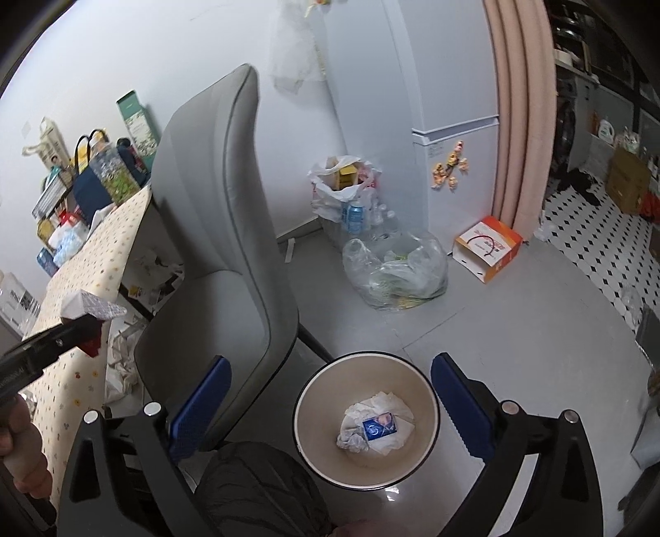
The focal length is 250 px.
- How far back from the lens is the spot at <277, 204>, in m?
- 1.175 m
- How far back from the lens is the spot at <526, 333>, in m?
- 0.716 m
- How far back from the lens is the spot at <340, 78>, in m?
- 0.727 m
